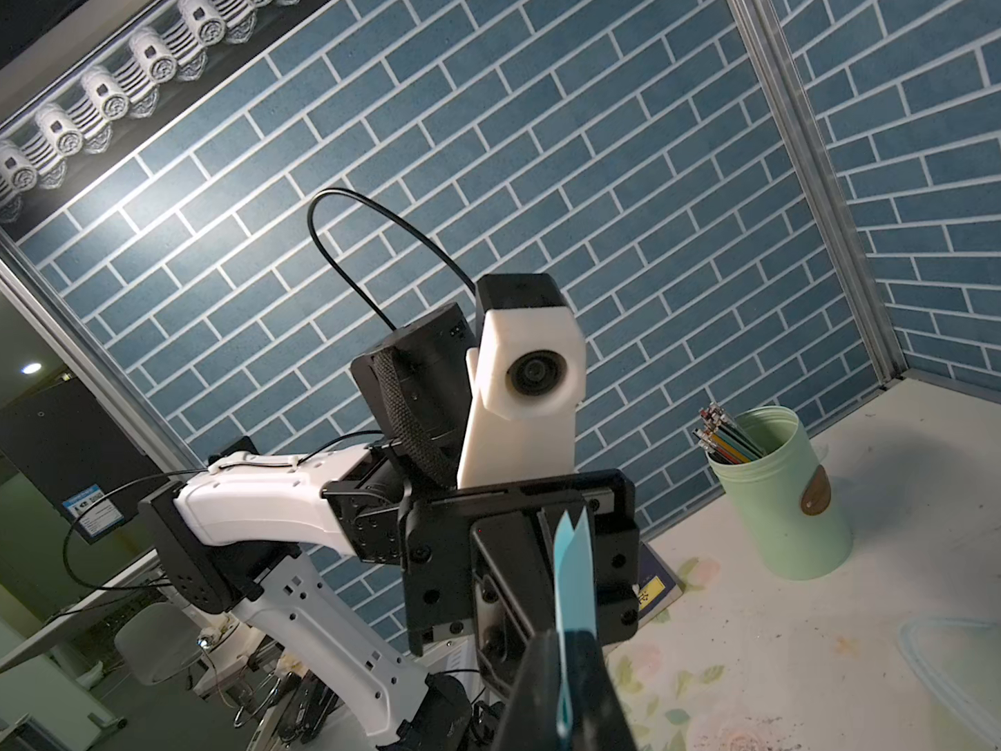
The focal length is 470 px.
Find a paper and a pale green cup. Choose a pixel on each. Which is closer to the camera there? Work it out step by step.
Paper: at (103, 517), depth ≈ 73.8 cm
Pale green cup: at (776, 488), depth ≈ 48.7 cm
Depths: 48.7 < 73.8
Answer: pale green cup
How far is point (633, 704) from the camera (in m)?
0.074
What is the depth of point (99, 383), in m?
0.647
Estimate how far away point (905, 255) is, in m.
0.632
